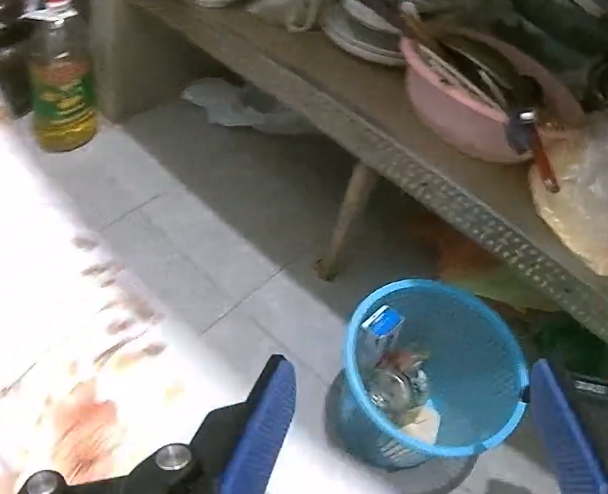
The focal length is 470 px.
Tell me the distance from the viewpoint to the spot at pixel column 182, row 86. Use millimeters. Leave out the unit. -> 1146
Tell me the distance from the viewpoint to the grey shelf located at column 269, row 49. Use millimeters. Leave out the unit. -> 686
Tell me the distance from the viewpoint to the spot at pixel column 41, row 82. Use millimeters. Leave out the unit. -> 857
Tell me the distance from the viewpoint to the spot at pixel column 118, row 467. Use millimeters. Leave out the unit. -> 194
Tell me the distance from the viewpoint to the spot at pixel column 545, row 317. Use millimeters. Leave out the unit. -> 818
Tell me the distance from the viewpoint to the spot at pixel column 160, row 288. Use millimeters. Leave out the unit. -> 824
